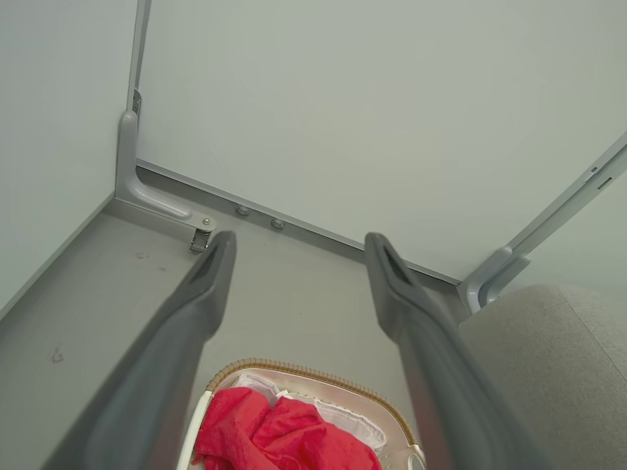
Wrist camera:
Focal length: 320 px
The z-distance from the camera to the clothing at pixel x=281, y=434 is 37.8 cm.
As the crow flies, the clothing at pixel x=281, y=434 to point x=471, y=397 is 38.6 cm.
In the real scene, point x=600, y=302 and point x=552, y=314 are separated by 9.7 cm, point to point.
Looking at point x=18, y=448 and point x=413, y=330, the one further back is point x=18, y=448.
